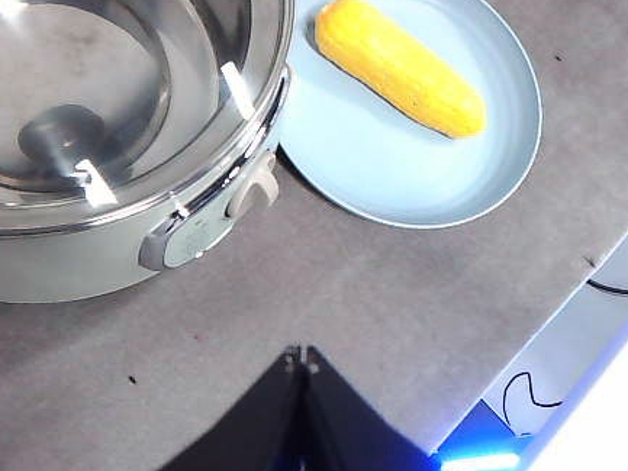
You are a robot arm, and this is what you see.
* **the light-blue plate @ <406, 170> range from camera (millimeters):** 444
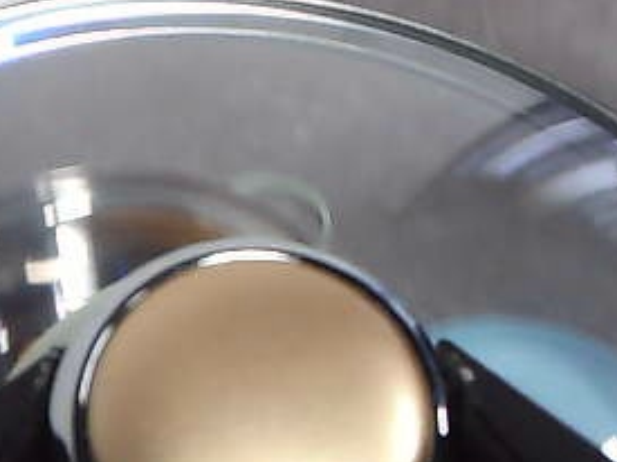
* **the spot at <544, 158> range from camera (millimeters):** 240
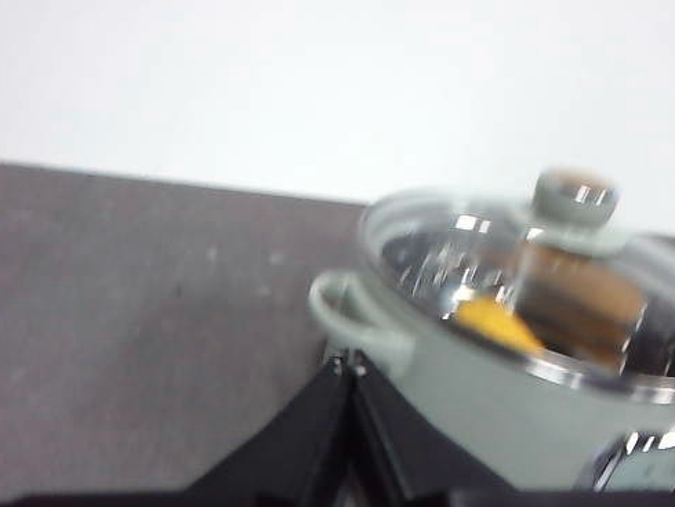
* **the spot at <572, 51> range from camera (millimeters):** 827
